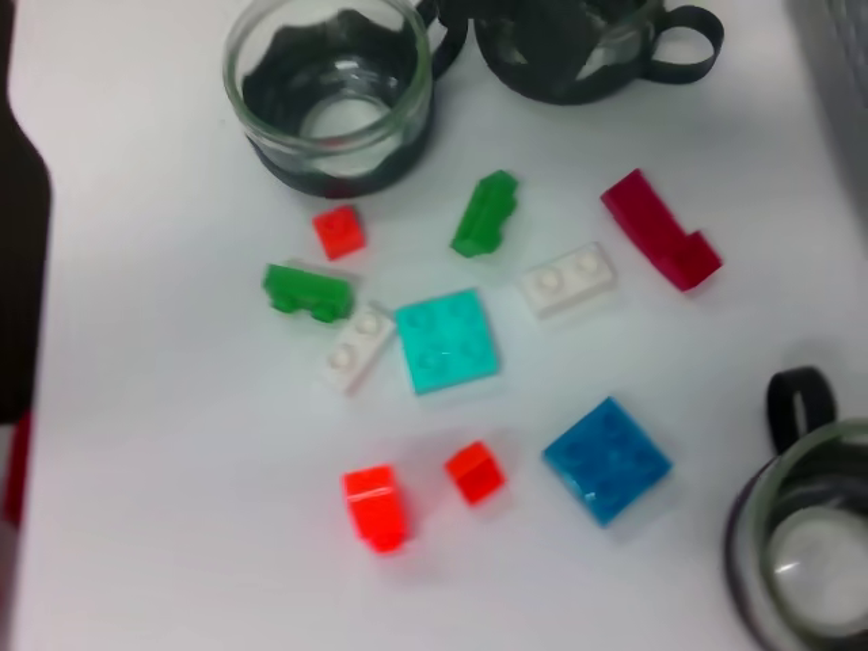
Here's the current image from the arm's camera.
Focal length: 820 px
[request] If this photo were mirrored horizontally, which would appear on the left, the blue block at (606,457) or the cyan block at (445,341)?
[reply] The blue block
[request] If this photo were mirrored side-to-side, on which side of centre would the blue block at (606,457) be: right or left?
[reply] Left
